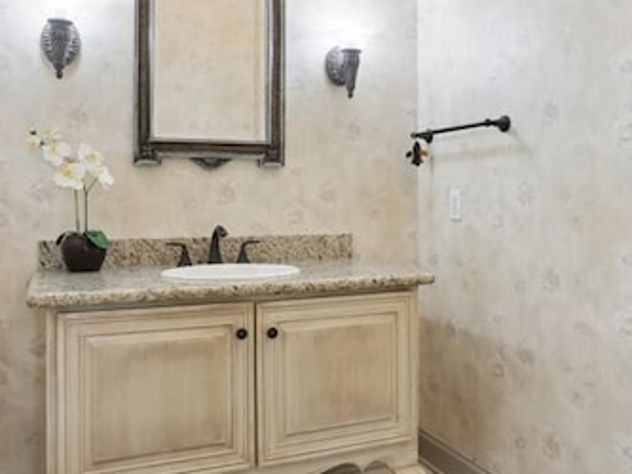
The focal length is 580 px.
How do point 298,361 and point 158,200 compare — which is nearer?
point 298,361

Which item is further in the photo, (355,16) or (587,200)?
(355,16)

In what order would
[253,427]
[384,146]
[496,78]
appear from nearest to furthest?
[253,427]
[496,78]
[384,146]

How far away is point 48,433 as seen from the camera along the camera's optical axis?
1.49 m

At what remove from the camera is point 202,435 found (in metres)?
1.64

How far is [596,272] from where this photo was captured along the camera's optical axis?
67.9 inches

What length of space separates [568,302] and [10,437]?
190cm

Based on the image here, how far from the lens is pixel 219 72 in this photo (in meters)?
2.17

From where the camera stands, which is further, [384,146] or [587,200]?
[384,146]

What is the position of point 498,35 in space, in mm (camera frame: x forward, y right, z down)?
(2086, 658, -734)

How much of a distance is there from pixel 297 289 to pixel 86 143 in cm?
95

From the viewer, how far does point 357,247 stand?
2.44m

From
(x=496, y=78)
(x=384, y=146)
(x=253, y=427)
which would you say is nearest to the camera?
(x=253, y=427)

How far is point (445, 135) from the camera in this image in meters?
2.38

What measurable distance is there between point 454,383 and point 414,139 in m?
1.03

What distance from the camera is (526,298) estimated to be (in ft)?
6.53

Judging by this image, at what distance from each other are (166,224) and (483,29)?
1.39m

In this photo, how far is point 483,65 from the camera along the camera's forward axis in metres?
2.16

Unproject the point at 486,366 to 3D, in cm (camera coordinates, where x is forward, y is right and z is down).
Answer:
(217, 63, 48)

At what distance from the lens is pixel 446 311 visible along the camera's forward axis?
2.40 meters

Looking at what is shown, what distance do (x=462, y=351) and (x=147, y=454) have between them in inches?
50.0

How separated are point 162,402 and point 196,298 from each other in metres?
0.30

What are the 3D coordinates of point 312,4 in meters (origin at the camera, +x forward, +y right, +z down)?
(2.33, -0.02, -0.95)
